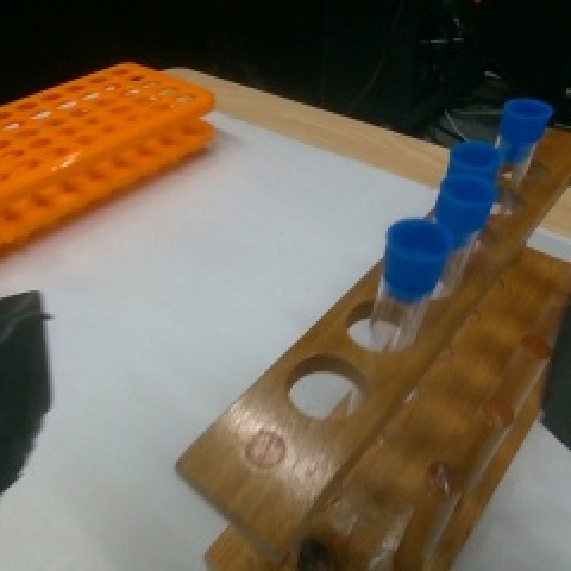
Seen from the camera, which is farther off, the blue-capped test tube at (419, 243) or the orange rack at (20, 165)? The orange rack.
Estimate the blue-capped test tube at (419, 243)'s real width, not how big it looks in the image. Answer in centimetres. Around 1.3 centimetres.
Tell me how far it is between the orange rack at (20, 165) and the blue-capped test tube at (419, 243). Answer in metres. Around 0.288 metres.
